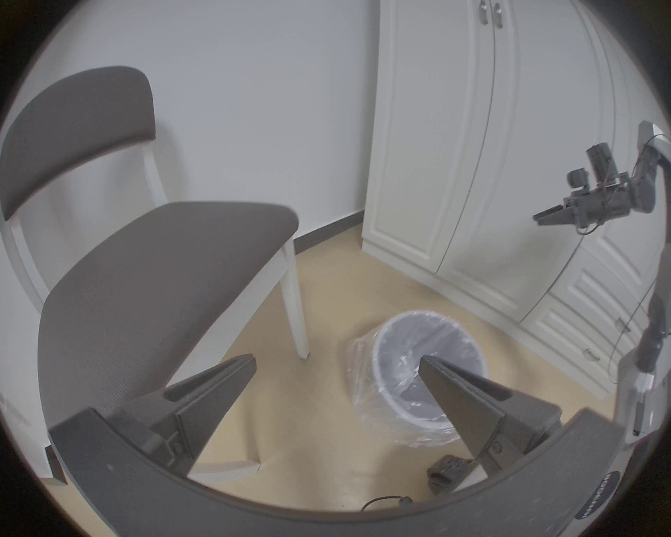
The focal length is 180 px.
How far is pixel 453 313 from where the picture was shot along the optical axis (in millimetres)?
645

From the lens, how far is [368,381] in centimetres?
27.1

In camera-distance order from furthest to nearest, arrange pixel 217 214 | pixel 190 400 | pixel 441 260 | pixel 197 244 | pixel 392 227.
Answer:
pixel 392 227 > pixel 441 260 > pixel 217 214 > pixel 197 244 > pixel 190 400

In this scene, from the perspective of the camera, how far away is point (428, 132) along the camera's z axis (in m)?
0.460

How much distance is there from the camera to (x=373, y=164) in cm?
66.1

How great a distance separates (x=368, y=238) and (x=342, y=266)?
0.627ft

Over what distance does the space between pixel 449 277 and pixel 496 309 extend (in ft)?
0.764

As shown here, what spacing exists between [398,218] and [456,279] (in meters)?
0.338

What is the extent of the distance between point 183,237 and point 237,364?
0.188m

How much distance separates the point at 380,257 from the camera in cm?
88.9

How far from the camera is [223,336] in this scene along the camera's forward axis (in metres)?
0.157

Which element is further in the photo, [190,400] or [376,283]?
[376,283]

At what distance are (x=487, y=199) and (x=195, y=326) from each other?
0.708 metres

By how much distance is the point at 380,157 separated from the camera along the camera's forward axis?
0.626 meters

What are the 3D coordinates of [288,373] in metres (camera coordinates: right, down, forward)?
(-0.134, 0.300, 0.462)

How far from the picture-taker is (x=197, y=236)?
0.176m

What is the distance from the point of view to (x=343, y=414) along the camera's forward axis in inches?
15.08

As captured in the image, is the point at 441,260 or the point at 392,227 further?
the point at 392,227

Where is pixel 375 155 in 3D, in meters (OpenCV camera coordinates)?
(0.157, -0.451, 0.636)

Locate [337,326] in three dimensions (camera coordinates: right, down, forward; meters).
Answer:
(0.007, 0.196, 0.599)

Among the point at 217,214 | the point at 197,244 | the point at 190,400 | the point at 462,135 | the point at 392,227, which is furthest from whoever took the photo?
the point at 392,227

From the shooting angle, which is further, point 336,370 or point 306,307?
point 306,307

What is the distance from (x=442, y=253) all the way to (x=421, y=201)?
0.694ft
